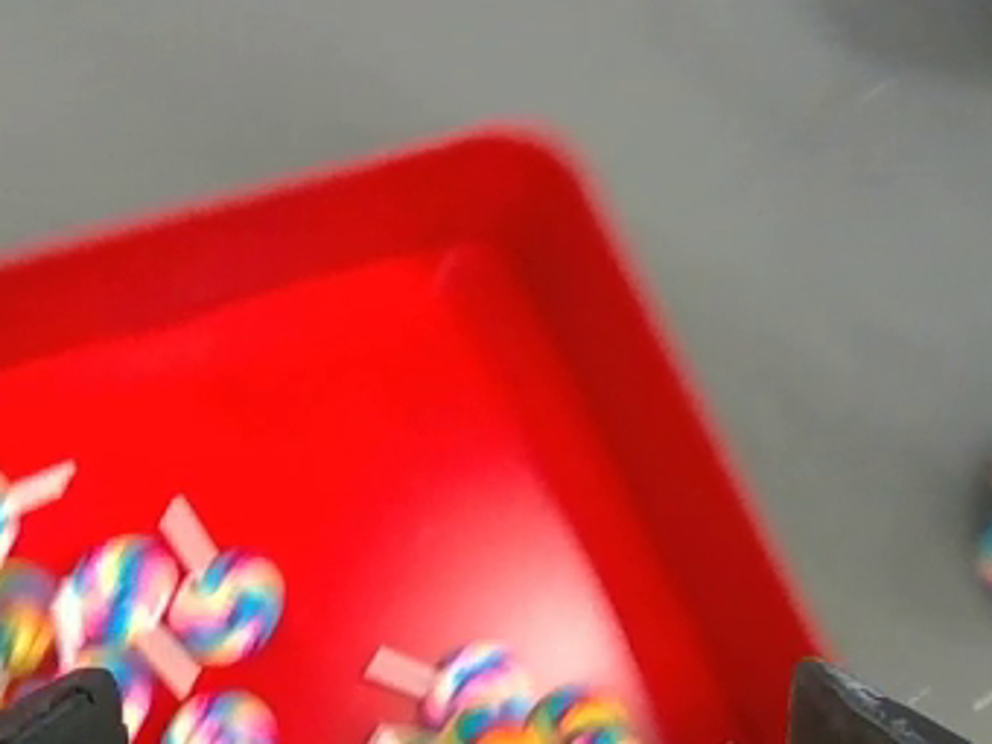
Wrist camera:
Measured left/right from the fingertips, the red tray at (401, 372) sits 1.4 centimeters to the left.
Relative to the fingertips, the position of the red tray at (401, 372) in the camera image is higher.
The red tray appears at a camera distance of 31.9 centimeters.
